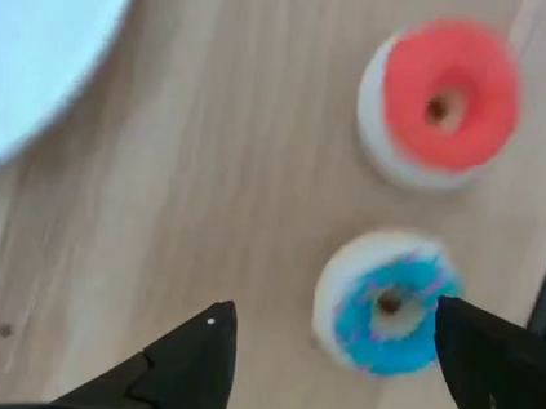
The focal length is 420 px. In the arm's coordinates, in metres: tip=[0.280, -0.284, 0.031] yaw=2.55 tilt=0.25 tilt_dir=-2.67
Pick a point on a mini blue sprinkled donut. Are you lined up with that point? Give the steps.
Mini blue sprinkled donut: pixel (389, 272)
Where the gripper would land: (308, 274)
Gap right in the image: about 0.024 m
Gap up in the image: about 0.003 m
Image right, in the arm's axes = (cos(yaw), sin(yaw)) = (cos(2.55), sin(2.55)) = (-0.830, 0.558)
Image up, in the arm's axes = (-sin(yaw), cos(yaw)) = (-0.558, -0.830)
Move = gap right * image right + gap up * image up = 0.024 * (-0.830, 0.558) + 0.003 * (-0.558, -0.830) = (-0.022, 0.011) m
Target = tip + move = (0.280, -0.284) + (-0.022, 0.011) = (0.258, -0.273) m
Distance to move = sqrt((-0.022)^2 + 0.011^2) = 0.025 m
Lined up (within 0.02 m)? 0.025 >= 0.02, so no
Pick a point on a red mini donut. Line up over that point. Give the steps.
Red mini donut: pixel (449, 57)
Where the gripper would land: (308, 274)
Gap right in the image: about 0.040 m
Gap up in the image: about 0.070 m
Image right, in the arm's axes = (cos(yaw), sin(yaw)) = (cos(2.55), sin(2.55)) = (-0.830, 0.558)
Image up, in the arm's axes = (-sin(yaw), cos(yaw)) = (-0.558, -0.830)
Move = gap right * image right + gap up * image up = 0.040 * (-0.830, 0.558) + 0.070 * (-0.558, -0.830) = (-0.072, -0.036) m
Target = tip + move = (0.280, -0.284) + (-0.072, -0.036) = (0.208, -0.320) m
Distance to move = sqrt((-0.072)^2 + (-0.036)^2) = 0.080 m
Already lined up (within 0.02 m)? 0.080 >= 0.02, so no
